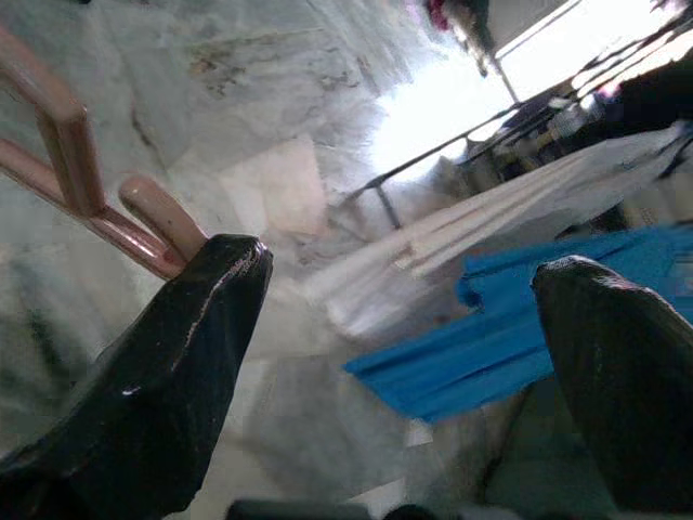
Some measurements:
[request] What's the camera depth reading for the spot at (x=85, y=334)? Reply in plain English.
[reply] It's roughly 27.4 inches from the lens.
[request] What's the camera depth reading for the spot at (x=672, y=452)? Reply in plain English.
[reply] It's roughly 2.5 inches from the lens.
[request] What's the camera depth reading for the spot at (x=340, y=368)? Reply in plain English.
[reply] It's roughly 41.1 inches from the lens.
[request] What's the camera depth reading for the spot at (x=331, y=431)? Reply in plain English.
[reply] It's roughly 37.9 inches from the lens.
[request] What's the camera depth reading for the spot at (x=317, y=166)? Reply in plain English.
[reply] It's roughly 49.2 inches from the lens.
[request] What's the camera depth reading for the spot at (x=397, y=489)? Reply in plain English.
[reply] It's roughly 40.8 inches from the lens.
